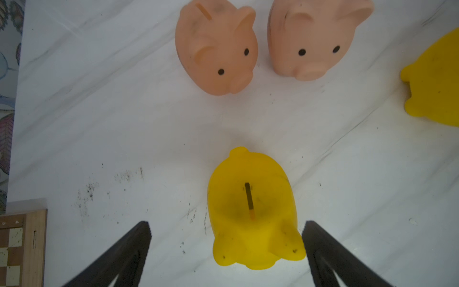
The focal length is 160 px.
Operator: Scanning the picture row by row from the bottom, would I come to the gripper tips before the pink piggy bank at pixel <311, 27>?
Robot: yes
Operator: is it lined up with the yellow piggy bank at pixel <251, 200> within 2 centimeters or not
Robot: no
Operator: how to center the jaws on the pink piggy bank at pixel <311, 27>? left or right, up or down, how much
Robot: right 9 centimeters, up 11 centimeters
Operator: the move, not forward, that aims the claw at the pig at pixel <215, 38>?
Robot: left 1 centimeter, up 10 centimeters
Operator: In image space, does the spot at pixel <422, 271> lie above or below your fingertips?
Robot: below
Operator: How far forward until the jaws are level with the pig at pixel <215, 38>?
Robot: 13 centimeters
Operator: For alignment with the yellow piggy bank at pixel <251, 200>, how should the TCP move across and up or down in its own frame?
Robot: right 2 centimeters, down 3 centimeters
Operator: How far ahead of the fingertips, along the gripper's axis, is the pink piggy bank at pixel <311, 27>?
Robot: 14 centimeters
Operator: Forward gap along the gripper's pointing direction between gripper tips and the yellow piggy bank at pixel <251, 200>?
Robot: 5 centimeters
